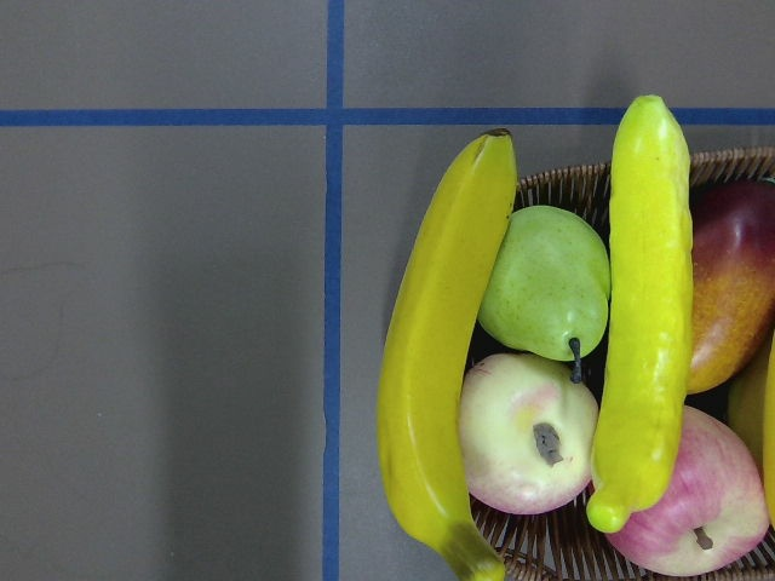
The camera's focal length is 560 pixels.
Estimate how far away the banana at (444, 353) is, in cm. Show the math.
Physical span ≈ 17.6 cm
Edge pixels: (438, 552), (450, 165)
Span in the image = √((450 - 438)² + (552 - 165)²) = 387 px
Distance = focal length · physical span / span in the image = 560 · 17.6 / 387 = 25.5 cm
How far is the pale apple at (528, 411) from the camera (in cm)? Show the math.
Physical span ≈ 7.7 cm
Edge pixels: (528, 354), (528, 513)
Span in the image = 513 - 354 = 159 px
Distance = focal length · physical span / span in the image = 560 · 7.7 / 159 = 27.1 cm
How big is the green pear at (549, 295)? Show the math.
Physical span ≈ 7.5 cm
Edge pixels: (531, 352), (577, 215)
Span in the image = √((577 - 531)² + (352 - 215)²) = 145 px
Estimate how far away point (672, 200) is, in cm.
25.8
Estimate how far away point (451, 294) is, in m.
0.27
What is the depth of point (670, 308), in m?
0.26
